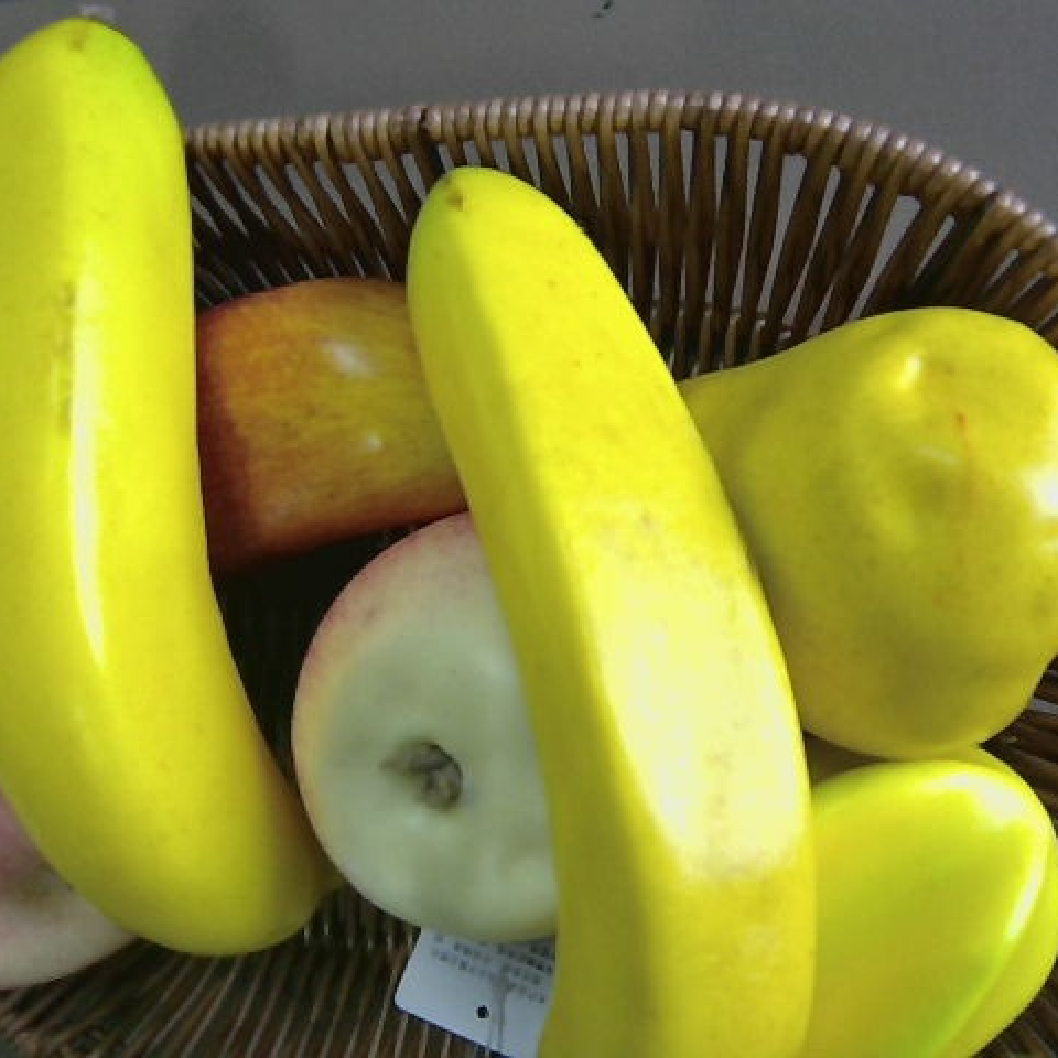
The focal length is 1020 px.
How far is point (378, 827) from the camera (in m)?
0.18
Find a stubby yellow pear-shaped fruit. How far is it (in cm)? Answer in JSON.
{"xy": [924, 474], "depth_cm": 14.8}
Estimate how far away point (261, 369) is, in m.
0.20
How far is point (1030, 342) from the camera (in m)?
0.16
